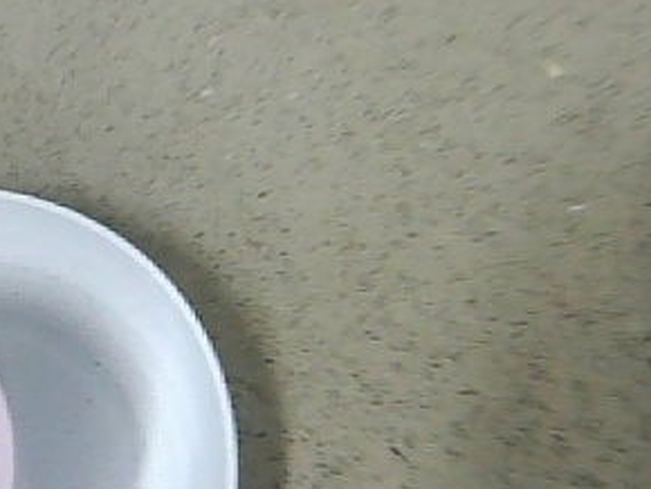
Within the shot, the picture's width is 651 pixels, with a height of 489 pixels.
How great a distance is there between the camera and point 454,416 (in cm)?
35.1

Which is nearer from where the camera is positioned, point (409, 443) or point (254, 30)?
point (409, 443)

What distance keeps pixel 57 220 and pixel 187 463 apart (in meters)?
0.098

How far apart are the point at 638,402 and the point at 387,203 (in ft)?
0.374

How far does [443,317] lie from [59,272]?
131 millimetres

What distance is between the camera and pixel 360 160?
16.19 inches

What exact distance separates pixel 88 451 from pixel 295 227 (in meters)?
0.108

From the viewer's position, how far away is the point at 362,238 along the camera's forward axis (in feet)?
1.287

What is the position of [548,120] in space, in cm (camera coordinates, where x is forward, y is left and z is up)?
(41.1, -8.3, 4.6)

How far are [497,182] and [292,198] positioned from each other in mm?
74

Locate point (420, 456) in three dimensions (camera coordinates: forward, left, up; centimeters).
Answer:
(34.5, -3.0, -6.7)

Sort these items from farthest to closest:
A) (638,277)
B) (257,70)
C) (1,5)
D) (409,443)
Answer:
(1,5) > (257,70) > (638,277) > (409,443)

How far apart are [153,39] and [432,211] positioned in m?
0.143

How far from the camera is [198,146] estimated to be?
1.390 ft

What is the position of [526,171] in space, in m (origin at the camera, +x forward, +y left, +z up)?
(0.400, -0.073, 0.026)

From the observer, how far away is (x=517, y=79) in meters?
0.423

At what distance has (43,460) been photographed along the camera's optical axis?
0.353m

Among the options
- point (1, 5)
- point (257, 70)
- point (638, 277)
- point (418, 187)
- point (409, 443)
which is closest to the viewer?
point (409, 443)

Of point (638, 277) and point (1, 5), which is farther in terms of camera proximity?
point (1, 5)

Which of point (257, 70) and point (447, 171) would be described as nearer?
point (447, 171)

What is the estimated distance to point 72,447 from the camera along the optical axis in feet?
1.161

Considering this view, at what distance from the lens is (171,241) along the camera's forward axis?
1.317 ft

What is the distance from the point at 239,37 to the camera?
452mm
